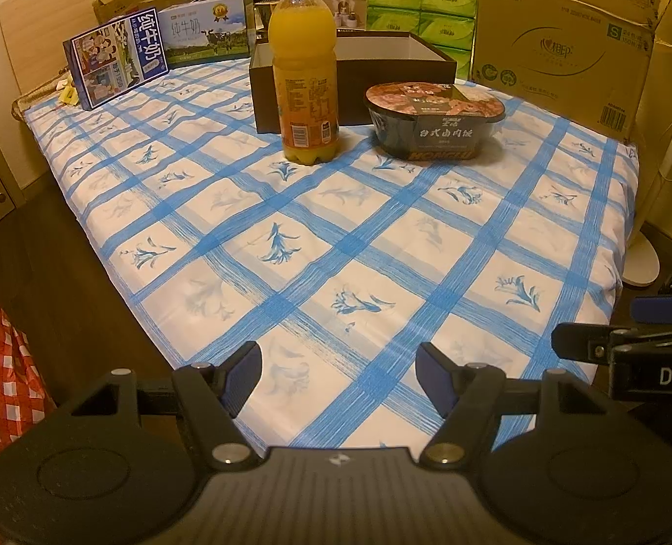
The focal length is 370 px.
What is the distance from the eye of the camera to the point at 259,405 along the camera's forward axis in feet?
0.905

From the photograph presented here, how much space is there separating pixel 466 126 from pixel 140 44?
36.58 inches

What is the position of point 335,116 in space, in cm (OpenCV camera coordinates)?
(-0.1, -21.9, 48.2)

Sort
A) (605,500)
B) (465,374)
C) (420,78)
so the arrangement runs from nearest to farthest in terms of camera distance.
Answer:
(605,500) < (465,374) < (420,78)

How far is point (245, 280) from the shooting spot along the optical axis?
14.35 inches

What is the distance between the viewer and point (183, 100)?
720 mm

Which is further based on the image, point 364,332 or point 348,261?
point 348,261

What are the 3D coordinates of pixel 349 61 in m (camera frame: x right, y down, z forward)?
(0.021, -0.325, 0.497)

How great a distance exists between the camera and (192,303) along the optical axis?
13.54 inches

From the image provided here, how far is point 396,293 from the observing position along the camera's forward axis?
35.1 centimetres

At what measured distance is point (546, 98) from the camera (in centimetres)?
64.7

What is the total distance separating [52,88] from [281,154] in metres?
1.333

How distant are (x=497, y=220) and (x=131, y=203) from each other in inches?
19.54

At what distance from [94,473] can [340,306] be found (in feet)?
0.979

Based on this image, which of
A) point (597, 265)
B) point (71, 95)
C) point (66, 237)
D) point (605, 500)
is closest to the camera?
point (605, 500)

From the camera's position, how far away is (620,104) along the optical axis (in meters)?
0.525

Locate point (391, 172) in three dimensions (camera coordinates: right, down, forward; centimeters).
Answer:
(7.6, -13.8, 48.8)

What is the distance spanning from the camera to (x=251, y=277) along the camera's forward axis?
1.205 feet

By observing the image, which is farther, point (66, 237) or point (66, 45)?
point (66, 237)

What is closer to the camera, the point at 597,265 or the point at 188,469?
the point at 188,469

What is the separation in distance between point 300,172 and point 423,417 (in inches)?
14.21

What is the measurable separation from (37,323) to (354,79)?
3.835 feet

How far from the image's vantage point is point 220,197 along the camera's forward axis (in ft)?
1.504
